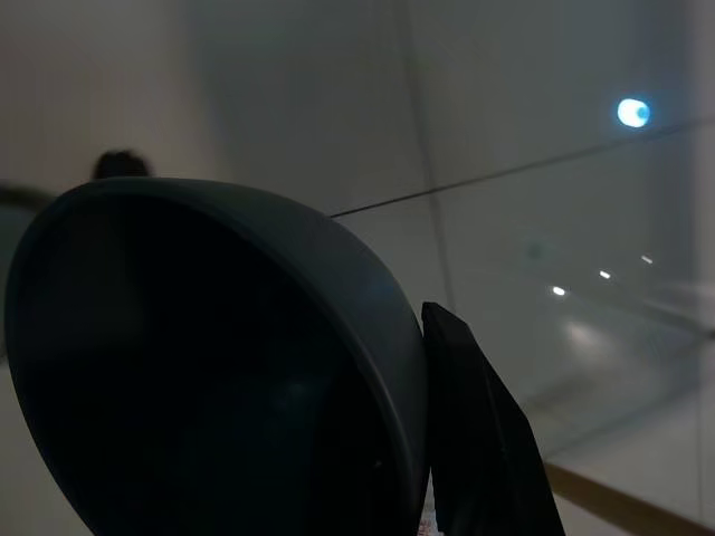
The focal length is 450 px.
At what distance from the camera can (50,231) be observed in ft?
0.300

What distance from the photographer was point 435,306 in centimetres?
10.4

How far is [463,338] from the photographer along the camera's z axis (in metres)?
0.086

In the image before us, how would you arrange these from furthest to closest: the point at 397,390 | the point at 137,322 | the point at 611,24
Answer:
the point at 611,24
the point at 137,322
the point at 397,390

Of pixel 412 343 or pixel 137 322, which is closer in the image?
pixel 412 343

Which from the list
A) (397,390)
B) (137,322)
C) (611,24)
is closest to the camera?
(397,390)

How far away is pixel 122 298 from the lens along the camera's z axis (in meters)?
0.122

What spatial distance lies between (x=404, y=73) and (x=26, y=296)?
29.08 inches

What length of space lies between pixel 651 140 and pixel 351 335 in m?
1.040

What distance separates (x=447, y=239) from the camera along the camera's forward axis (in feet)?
2.624

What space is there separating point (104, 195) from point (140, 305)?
0.056 m

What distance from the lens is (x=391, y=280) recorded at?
3.80 inches

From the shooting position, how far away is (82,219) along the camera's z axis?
92 mm

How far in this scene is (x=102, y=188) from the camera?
0.253 feet

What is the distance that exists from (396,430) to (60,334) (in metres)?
0.095

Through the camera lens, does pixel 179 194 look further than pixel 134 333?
No

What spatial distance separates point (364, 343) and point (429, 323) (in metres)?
0.030

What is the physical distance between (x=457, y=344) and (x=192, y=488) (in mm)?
99

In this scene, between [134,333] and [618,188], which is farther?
[618,188]

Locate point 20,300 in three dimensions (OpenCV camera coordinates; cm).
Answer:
(-7.6, 0.9, 10.2)

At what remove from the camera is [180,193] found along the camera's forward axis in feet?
0.235

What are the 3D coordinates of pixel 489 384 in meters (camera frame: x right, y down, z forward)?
(0.023, 0.022, 0.080)

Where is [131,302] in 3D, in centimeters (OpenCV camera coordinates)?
(-6.3, 1.1, 12.5)
